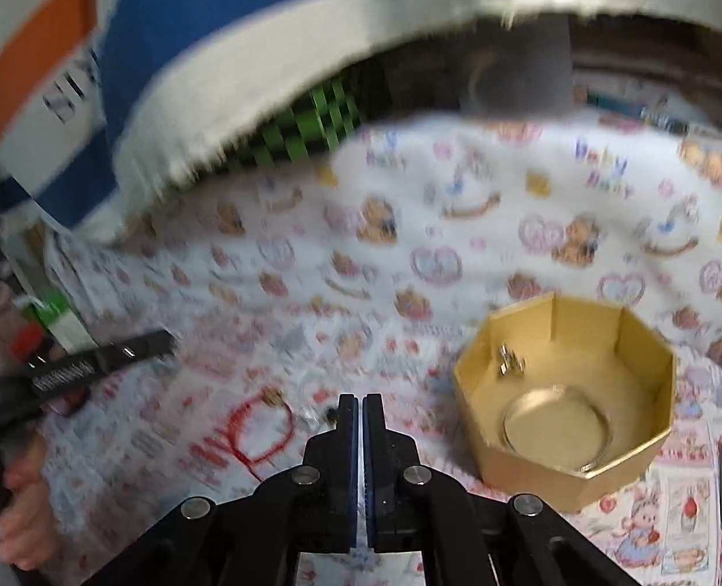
Depth-wise, how much farther is the surface at (277, 294) than the gold octagonal box seen at (567, 403)?
approx. 14.5 cm
Quick one: the surface at (118, 131) or the surface at (276, 486), which is farther out from the camera?
the surface at (118, 131)
Quick one: depth of the surface at (113, 290)?
approx. 46.1 cm
What distance separates the surface at (426, 207) from the camera?
approx. 21.3 cm
What distance is the surface at (456, 329) from the camera at?
approx. 25.2 cm
What distance is the surface at (485, 512) from the camera at?
approx. 6.7 cm
Checking: how far is the gold octagonal box seen at (567, 403) from the surface at (113, 290)?
approx. 58.9 cm
